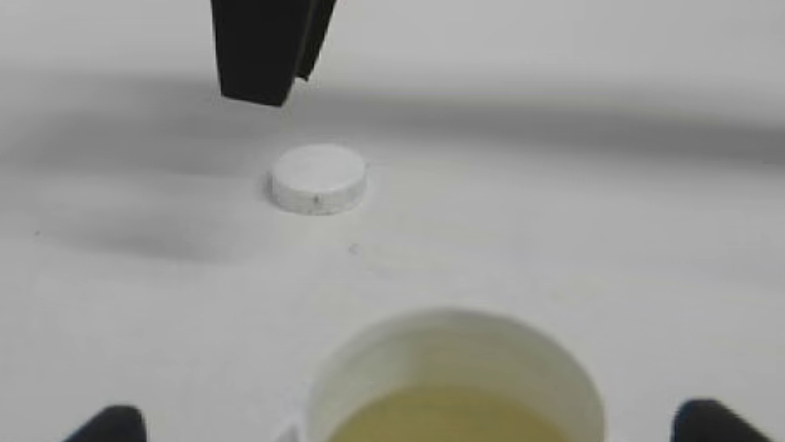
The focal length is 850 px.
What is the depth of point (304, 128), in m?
0.429
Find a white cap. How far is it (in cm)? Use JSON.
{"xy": [314, 178], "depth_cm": 37.3}
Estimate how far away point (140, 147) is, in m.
0.410
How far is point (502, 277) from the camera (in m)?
0.328
